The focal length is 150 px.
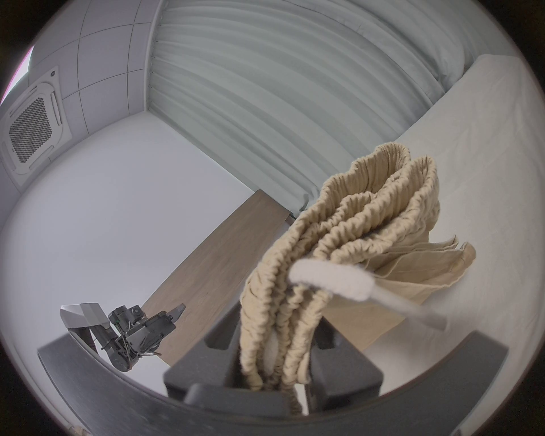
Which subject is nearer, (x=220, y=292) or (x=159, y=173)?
(x=220, y=292)

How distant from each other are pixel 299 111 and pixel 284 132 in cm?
19.3

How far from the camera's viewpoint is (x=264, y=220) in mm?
1278

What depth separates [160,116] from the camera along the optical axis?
135.0 centimetres

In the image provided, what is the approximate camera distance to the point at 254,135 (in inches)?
42.69

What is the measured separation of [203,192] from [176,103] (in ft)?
3.513

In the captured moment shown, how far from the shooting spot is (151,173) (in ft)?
3.528

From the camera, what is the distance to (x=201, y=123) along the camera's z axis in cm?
119.2

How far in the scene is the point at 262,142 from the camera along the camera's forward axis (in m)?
1.098

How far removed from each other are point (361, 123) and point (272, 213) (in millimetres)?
985

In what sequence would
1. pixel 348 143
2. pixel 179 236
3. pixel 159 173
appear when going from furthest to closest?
pixel 159 173 > pixel 179 236 > pixel 348 143

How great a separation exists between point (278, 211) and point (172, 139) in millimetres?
1445

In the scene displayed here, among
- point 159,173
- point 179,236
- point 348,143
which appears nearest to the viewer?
point 348,143

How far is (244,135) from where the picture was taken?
112.9 centimetres

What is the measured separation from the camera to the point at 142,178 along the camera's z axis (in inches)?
40.01

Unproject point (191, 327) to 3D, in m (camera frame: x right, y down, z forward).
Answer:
(-0.474, 0.644, 0.680)

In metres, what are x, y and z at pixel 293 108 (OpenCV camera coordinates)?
(0.147, -0.738, 0.842)

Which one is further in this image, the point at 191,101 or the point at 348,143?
the point at 191,101

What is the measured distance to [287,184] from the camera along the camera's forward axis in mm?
1251

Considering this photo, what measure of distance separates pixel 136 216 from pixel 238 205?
858 millimetres

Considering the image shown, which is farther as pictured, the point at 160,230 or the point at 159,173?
the point at 159,173

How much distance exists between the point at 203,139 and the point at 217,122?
0.875ft

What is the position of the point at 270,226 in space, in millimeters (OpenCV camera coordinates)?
(-9, 73, 1273)
